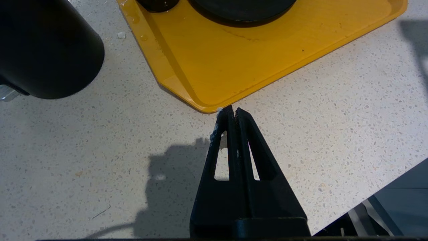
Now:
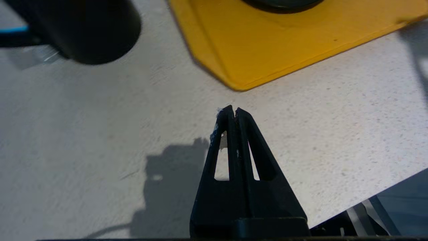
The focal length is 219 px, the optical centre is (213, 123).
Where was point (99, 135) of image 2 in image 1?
[66, 173]
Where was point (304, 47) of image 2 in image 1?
[271, 60]
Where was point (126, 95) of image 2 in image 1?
[93, 127]
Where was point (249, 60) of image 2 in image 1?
[216, 80]
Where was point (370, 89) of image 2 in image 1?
[341, 98]
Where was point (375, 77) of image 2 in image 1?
[345, 85]
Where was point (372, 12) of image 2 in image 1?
[338, 19]
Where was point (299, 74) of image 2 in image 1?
[268, 89]
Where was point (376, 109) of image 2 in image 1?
[348, 119]
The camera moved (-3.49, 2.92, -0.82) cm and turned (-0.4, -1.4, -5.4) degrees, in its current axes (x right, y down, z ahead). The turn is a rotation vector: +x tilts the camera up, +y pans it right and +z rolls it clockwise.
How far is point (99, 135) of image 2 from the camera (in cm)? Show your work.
Same point in image 1: (66, 173)
Lens distortion: small
Corrected for the turn = (66, 173) rotated by (0.4, 1.4, 5.4) degrees = (70, 157)
Shift in x = 70 - 99 = -29 px
Pixels from centre = 70 - 213 = -143 px
Depth = (focal length * move right - pixels from centre * move ahead) / shift = (219 * (-3.49) - (-143) * (-0.82)) / (-29) = (-764.31 - 117.26) / (-29) = -881.57 / (-29) = 30.4 cm
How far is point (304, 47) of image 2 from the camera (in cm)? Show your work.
Same point in image 1: (271, 60)
Lens distortion: small
Corrected for the turn = (271, 60) rotated by (0.4, 1.4, 5.4) degrees = (283, 64)
Shift in x = 283 - 304 = -21 px
Pixels from centre = 283 - 213 = 70 px
Depth = (focal length * move right - pixels from centre * move ahead) / shift = (219 * (-3.49) - 70 * (-0.82)) / (-21) = (-764.31 - (-57.4)) / (-21) = -706.91 / (-21) = 33.7 cm
